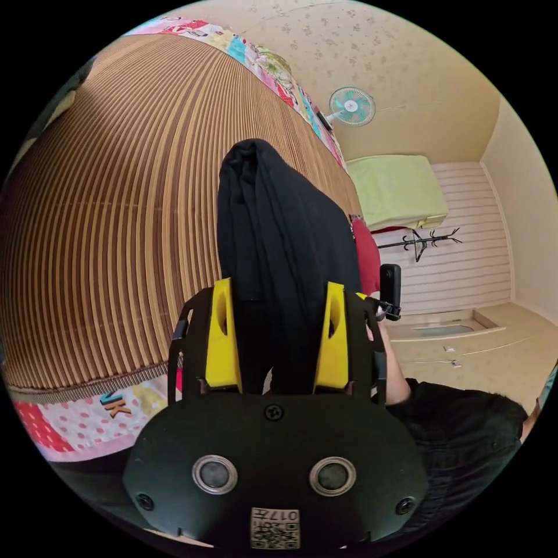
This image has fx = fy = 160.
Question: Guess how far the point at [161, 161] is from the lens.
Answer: That's 14.1 centimetres.

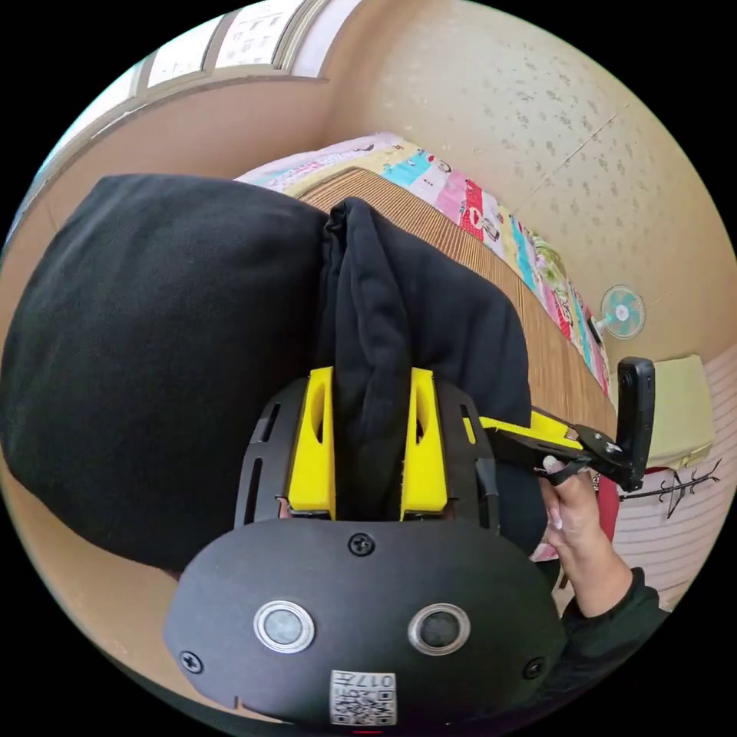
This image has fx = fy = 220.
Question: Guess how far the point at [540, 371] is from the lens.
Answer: That's 55.0 centimetres.

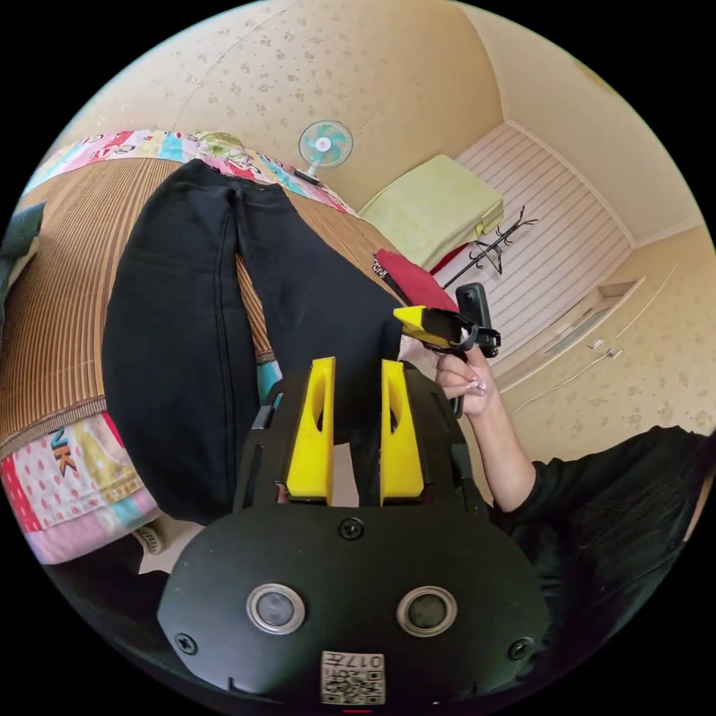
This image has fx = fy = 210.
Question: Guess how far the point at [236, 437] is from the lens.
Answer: That's 17.7 centimetres.

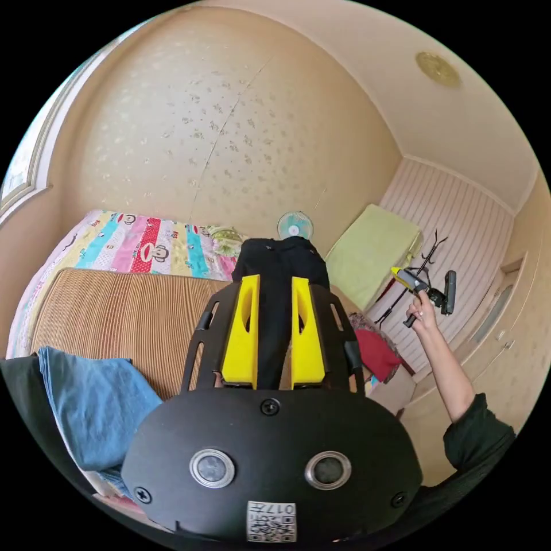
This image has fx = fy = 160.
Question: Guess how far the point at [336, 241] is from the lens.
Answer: That's 253.3 centimetres.

